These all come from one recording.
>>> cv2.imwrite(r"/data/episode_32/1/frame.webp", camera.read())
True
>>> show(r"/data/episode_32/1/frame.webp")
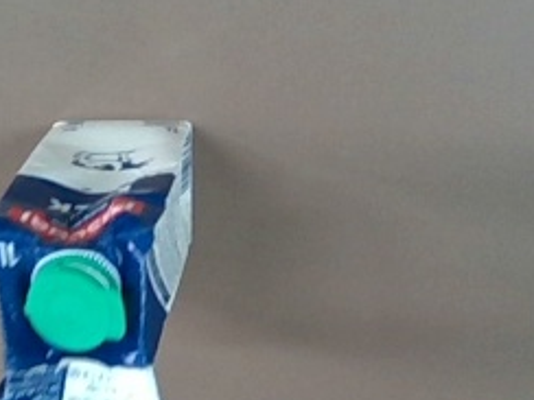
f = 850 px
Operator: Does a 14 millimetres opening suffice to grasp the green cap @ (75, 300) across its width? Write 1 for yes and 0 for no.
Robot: 0
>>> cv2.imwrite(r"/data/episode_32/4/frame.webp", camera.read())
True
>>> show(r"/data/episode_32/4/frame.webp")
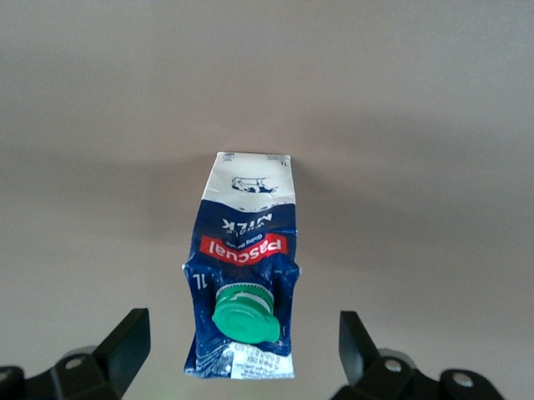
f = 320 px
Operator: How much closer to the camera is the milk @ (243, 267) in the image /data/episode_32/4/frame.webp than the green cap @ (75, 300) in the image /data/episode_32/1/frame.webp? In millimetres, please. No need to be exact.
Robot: 105
